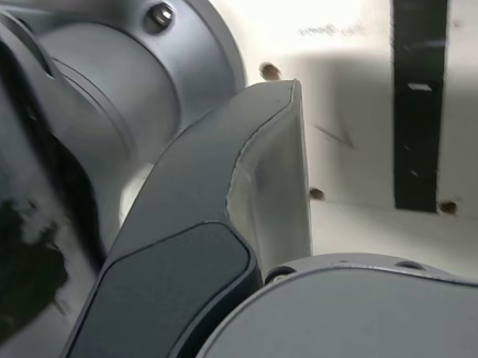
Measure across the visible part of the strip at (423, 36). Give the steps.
Actual span: about 1.9 cm
Endpoints: (392, 36), (446, 36)
Span in the image = 446 - 392 = 54 px
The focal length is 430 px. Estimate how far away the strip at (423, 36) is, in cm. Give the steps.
Depth = focal length * actual span / span in the image = 430 * 1.9 / 54 = 15.1 cm
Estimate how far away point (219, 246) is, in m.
0.070
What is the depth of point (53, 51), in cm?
14.9
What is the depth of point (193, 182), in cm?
8.3
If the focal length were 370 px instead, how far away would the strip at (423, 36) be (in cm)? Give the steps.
Depth = focal length * actual span / span in the image = 370 * 1.9 / 54 = 13.0 cm
